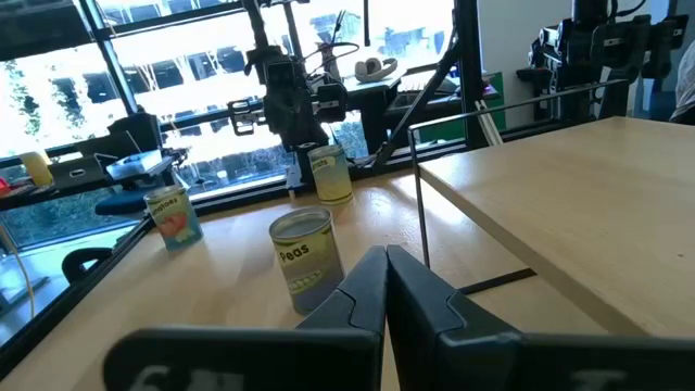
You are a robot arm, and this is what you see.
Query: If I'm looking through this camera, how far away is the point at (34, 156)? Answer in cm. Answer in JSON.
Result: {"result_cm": 180.3}
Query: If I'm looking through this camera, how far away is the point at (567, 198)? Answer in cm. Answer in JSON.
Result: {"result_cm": 18.7}
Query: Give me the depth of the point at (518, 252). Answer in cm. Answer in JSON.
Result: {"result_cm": 17.0}
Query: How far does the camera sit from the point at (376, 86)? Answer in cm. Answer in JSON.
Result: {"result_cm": 120.0}
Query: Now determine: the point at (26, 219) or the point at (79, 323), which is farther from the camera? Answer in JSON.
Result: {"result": "point at (26, 219)"}
